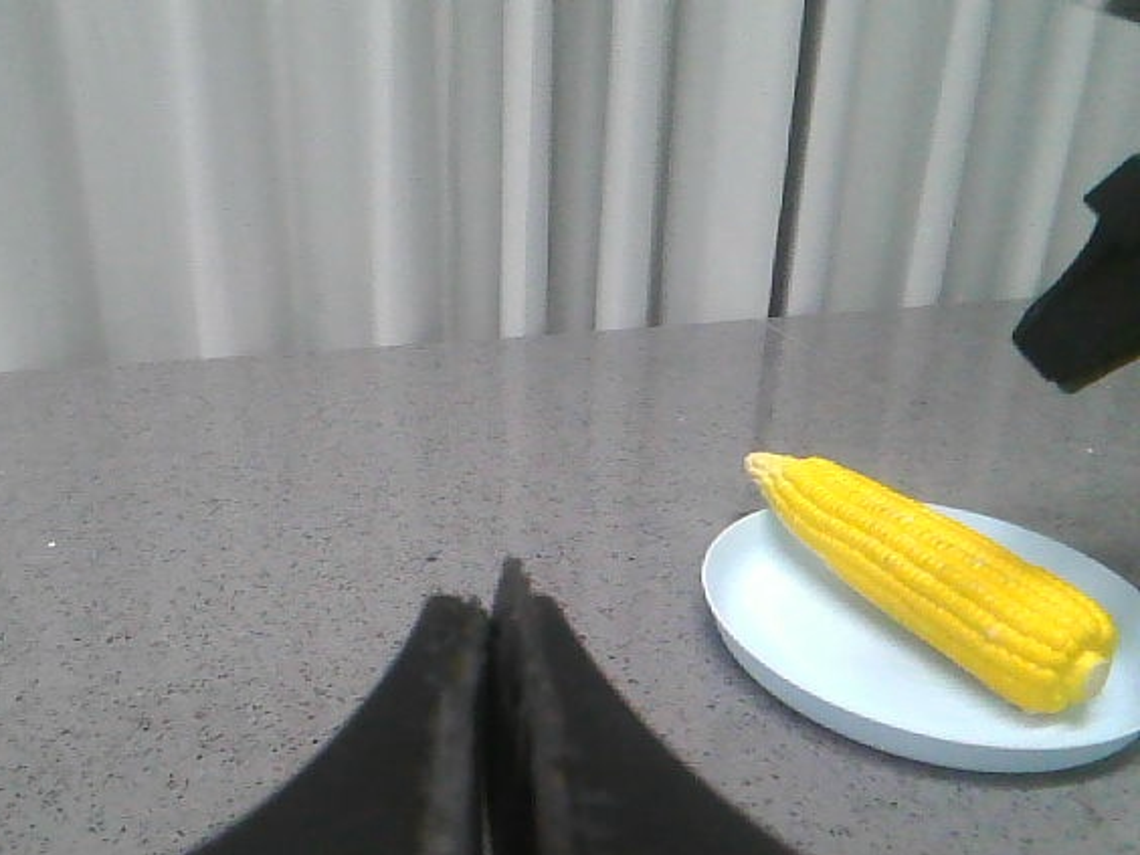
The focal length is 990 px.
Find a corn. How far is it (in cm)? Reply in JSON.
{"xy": [1015, 625], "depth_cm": 36.5}
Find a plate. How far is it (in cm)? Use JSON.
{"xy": [797, 627], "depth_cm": 42.3}
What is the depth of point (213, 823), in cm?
32.8
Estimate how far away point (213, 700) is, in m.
0.387
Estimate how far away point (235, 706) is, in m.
0.383
